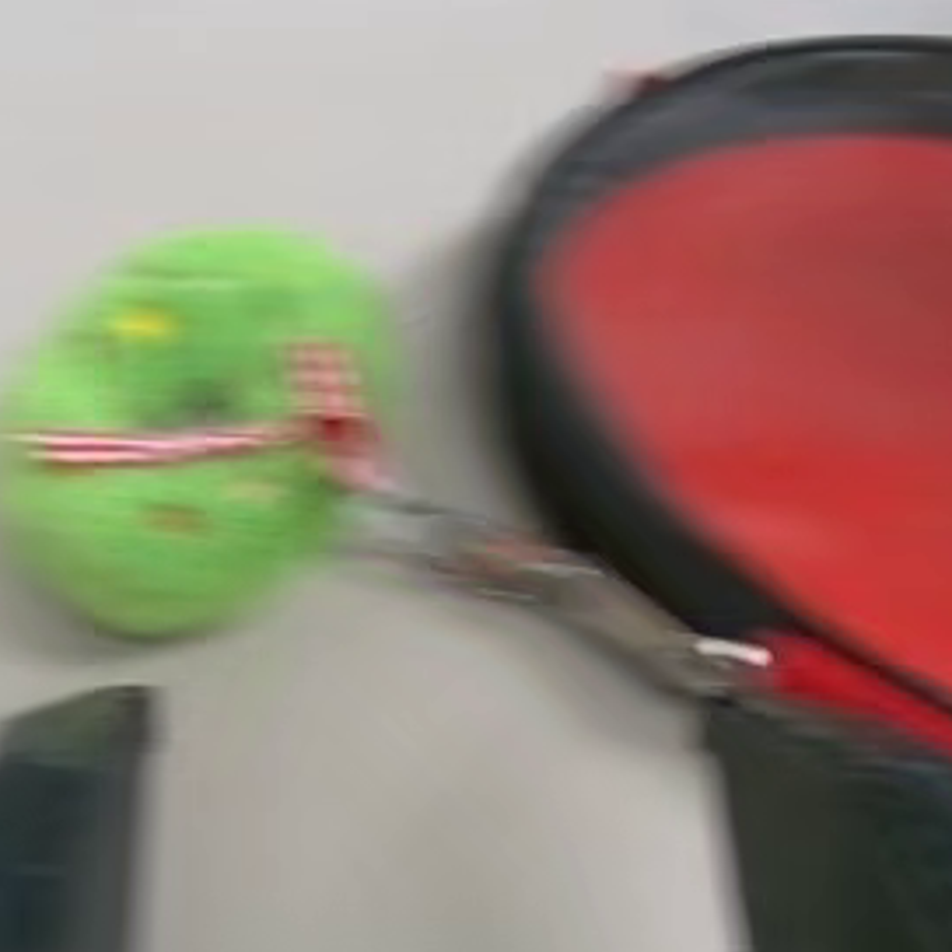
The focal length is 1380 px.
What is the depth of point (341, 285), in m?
0.209
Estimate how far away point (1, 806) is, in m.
0.079
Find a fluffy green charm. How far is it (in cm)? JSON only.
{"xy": [152, 512], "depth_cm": 17.7}
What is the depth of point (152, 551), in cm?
17.5
